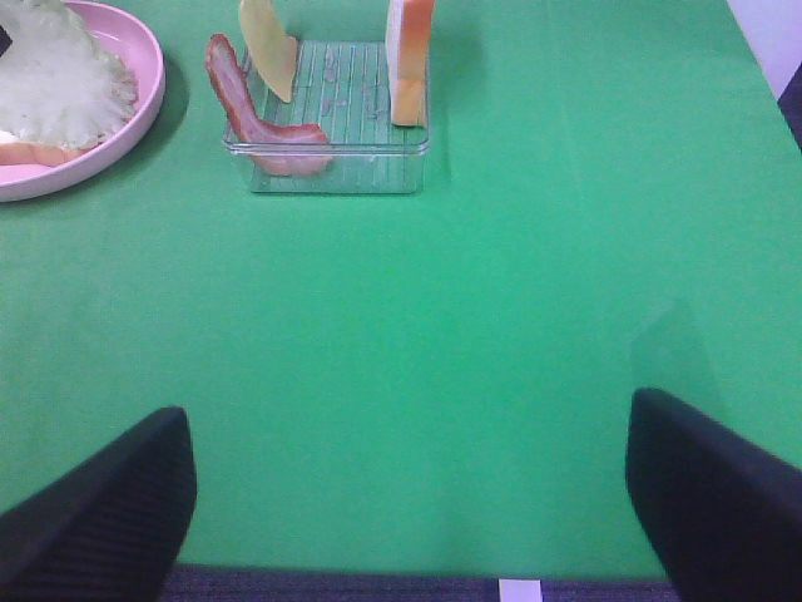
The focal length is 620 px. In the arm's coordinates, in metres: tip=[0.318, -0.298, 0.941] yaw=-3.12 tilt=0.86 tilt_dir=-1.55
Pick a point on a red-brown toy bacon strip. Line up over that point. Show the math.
Red-brown toy bacon strip: pixel (227, 75)
Where the gripper would land: (390, 551)
Error right in the picture ≈ -0.105 m
Error up in the picture ≈ 0.275 m
Picture right, in the arm's axes = (cos(yaw), sin(yaw)) = (cos(-3.12), sin(-3.12)) = (-1.000, -0.022)
Picture up, in the arm's axes = (-sin(yaw), cos(yaw)) = (0.022, -1.000)
Move = error right * picture right + error up * picture up = -0.105 * (-1.000, -0.022) + 0.275 * (0.022, -1.000) = (0.111, -0.273) m
Target = tip + move = (0.318, -0.298) + (0.111, -0.273) = (0.429, -0.571) m
Length of the move = sqrt(0.111^2 + (-0.273)^2) = 0.295 m
Lined up already (within 0.02 m)? 0.295 >= 0.02, so no
